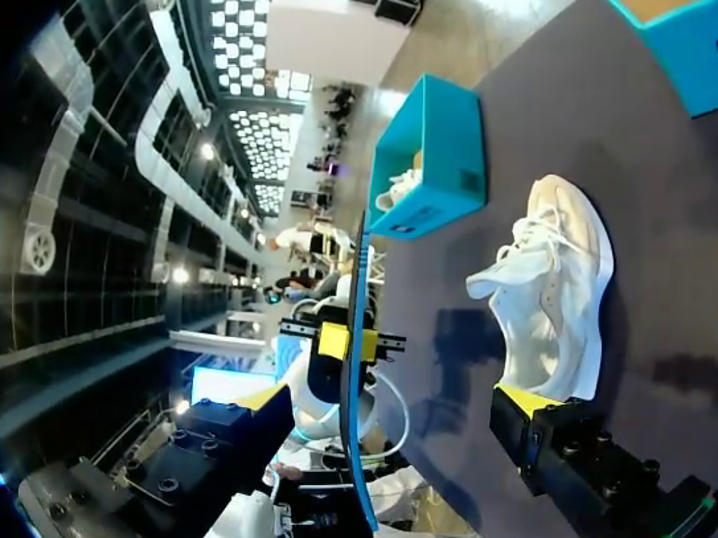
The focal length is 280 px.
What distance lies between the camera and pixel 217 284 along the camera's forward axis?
7.523 metres

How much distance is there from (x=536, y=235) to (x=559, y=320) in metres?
0.094

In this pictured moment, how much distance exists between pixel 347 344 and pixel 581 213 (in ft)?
0.925

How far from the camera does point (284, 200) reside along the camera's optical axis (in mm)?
7646

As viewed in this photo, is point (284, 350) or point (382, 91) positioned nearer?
point (284, 350)

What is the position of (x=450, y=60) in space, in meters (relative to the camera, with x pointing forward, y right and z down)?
(2.291, 0.895, -2.316)

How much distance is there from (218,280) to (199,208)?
2.206 metres

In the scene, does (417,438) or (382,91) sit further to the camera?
(382,91)

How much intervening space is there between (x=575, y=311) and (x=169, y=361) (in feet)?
26.777

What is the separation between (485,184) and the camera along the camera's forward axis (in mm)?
486

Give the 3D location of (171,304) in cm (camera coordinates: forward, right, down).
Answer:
(606.7, -497.2, 82.0)

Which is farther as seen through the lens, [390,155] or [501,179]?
[390,155]

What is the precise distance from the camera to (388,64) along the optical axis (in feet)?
15.325

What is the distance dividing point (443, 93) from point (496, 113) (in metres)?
0.121

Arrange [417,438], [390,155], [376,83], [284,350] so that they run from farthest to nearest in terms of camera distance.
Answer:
[376,83] > [284,350] > [390,155] > [417,438]

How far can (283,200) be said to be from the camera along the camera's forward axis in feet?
25.126

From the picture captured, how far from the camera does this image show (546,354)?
0.775 feet

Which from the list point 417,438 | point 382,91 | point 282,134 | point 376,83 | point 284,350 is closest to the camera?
point 417,438

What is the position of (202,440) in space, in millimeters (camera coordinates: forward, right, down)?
(58, -46, 46)

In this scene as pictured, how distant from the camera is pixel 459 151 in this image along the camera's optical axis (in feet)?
1.568

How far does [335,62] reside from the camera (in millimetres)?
4775

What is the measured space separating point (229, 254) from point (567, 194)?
872.3cm

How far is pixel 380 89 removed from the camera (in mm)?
5083
